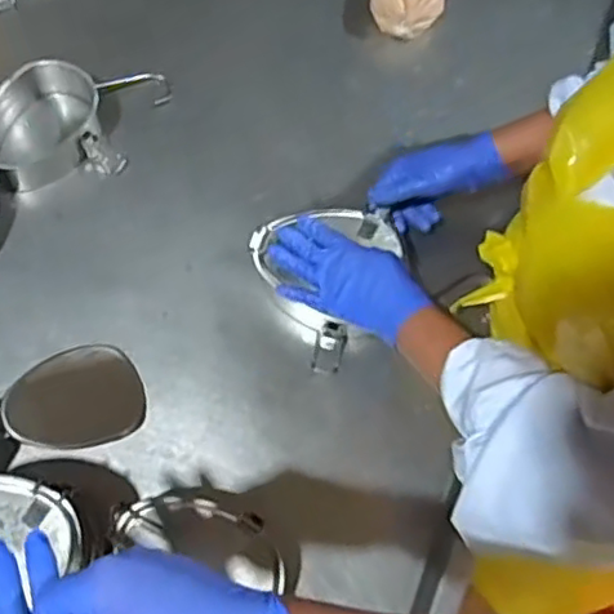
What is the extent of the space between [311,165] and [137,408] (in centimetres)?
35.7

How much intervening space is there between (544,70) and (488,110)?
85 millimetres

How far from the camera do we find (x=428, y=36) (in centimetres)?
101.0

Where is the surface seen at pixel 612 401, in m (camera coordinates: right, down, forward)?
(0.191, 0.059, 0.519)

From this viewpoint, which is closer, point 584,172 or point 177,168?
point 584,172

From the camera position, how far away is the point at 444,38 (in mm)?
1006

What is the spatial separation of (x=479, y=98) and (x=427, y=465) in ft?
1.48

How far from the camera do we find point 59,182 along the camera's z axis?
0.91 meters

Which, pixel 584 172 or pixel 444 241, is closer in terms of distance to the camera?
pixel 584 172

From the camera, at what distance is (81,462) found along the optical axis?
789mm

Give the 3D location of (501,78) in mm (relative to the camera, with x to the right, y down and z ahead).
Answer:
(233, -284, 961)

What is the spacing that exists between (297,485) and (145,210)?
363 mm

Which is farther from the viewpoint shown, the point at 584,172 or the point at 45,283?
the point at 45,283

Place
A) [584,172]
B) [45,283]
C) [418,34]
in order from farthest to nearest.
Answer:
[418,34] → [45,283] → [584,172]

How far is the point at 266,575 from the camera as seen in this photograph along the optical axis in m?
0.70

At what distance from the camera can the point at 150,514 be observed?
2.339ft

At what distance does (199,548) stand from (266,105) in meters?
0.54

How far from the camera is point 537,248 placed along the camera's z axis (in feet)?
1.94

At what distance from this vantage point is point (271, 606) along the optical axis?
16.10 inches

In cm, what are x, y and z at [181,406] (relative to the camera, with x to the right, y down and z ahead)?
(-13.9, 10.7, 81.3)

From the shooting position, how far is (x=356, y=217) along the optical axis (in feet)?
2.70

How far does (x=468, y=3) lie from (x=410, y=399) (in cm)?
53.8

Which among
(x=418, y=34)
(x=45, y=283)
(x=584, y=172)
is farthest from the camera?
(x=418, y=34)
